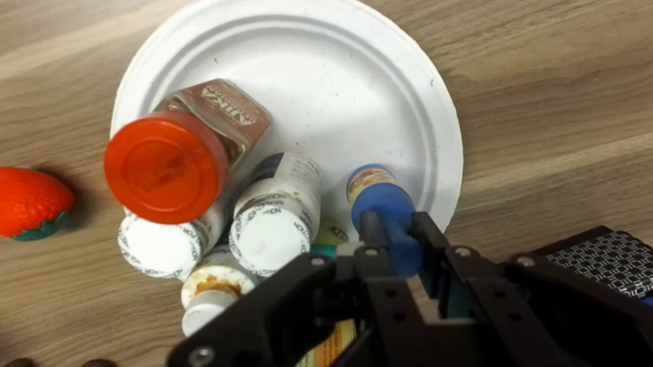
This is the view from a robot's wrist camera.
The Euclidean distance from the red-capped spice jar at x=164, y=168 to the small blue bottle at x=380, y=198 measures 97 millimeters.
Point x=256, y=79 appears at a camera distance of 232 millimeters.
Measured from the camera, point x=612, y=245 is 244 millimeters away.
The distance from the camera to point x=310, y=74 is 230 millimeters.
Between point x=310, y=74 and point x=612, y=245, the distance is 224 millimeters.
